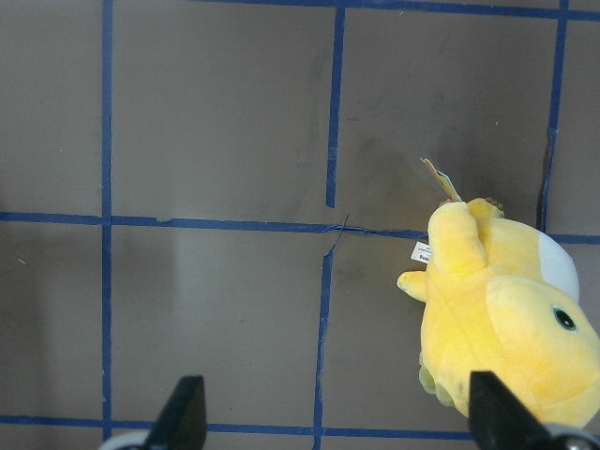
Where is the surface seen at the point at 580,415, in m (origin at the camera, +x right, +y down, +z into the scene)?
(0.177, 0.120, 0.274)

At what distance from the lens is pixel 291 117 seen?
1.513 feet

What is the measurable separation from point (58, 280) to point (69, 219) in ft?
0.228

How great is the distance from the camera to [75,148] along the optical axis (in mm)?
463

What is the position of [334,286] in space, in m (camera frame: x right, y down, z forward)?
(0.036, 0.066, 0.482)

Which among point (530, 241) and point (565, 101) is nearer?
point (530, 241)

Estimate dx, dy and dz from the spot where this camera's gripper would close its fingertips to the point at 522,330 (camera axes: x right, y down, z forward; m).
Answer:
(0.132, 0.010, 0.122)

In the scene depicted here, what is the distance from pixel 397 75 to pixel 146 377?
16.97 inches

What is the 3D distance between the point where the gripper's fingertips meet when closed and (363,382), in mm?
360

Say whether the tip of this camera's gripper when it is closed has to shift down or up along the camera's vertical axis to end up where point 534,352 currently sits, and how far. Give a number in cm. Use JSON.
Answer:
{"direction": "down", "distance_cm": 2.3}

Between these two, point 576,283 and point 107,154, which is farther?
point 107,154

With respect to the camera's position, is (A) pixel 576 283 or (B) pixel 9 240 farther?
(B) pixel 9 240

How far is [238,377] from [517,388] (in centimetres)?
30.7

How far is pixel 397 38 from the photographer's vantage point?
17.84 inches

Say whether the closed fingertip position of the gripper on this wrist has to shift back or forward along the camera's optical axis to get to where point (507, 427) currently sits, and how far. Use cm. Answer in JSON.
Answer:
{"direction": "back", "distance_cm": 4.3}

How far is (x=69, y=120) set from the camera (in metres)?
0.460

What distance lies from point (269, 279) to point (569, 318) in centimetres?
28.7

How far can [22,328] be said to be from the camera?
0.484 m

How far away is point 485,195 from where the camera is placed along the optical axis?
18.56 inches

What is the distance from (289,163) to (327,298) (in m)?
0.154

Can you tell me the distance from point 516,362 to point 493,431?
0.584ft

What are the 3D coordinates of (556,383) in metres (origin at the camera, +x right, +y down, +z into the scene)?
(0.160, 0.099, 0.272)

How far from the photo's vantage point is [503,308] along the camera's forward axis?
11.49 inches

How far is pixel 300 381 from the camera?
19.43 inches

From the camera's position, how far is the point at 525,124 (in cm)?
46.4
